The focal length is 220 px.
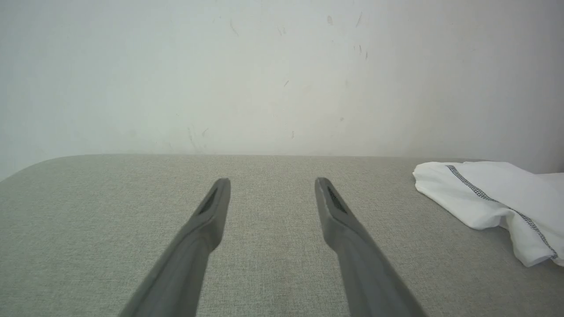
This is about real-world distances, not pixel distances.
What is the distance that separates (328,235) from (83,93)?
0.627 meters

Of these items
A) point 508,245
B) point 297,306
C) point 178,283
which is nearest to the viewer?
point 178,283

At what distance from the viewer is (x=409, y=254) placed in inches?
8.96

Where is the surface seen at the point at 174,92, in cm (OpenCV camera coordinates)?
(-24.2, -14.0, 49.5)

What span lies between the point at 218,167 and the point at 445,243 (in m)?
0.331

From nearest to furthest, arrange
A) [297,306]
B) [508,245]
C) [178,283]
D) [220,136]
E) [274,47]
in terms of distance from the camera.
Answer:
[178,283] → [297,306] → [508,245] → [274,47] → [220,136]

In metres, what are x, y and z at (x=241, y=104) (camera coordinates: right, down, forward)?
(-0.094, -0.118, 0.523)

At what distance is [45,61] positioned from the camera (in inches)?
17.09

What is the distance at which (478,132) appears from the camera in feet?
2.046

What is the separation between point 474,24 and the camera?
47.4cm

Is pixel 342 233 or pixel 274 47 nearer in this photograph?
pixel 342 233

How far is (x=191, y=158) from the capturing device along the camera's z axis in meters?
0.408

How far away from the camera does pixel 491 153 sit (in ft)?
2.198

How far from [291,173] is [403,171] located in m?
0.212

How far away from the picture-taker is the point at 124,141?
541mm

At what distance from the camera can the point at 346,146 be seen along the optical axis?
1.988ft

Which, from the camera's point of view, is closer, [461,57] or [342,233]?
[342,233]

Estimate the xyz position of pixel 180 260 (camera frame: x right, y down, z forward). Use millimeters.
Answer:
(-29, 31, 63)

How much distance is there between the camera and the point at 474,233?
0.262 metres

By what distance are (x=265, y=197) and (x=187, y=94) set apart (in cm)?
34.2

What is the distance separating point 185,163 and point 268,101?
242 millimetres

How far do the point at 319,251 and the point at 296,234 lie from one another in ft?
0.100

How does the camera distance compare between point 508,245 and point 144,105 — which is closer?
point 508,245
